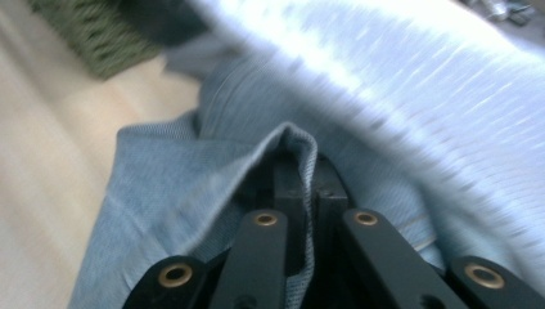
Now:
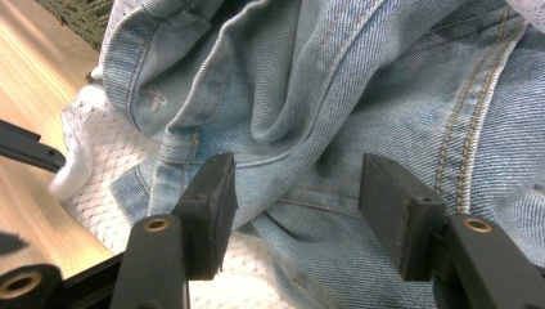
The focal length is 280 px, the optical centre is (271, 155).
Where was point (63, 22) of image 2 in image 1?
[36, 9]
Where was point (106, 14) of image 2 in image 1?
[94, 22]
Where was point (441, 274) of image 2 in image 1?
on the gripper
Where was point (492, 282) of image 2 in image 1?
on the gripper
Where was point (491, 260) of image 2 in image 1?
on the gripper
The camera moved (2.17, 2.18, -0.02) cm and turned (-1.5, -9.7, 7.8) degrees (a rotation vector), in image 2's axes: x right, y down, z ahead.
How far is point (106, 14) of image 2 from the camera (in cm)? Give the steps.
Same point in image 1: (94, 22)
Lens distortion: small
Corrected for the turn = (94, 22) rotated by (1.5, 9.7, -7.8) degrees = (138, 46)
Parallax in x = 138 - 106 = 32 px
Pixels from centre = 138 - 271 = -133 px
Depth = (focal length * move right - pixels from centre * move ahead) / parallax = (280 * 2.17 - (-133) * (-0.02)) / 32 = (607.6 - 2.66) / 32 = 604.94 / 32 = 18.9 cm
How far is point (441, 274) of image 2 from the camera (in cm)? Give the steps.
Same point in image 1: it moves with the camera, so can't triangulate
Depth ≈ 6.4 cm
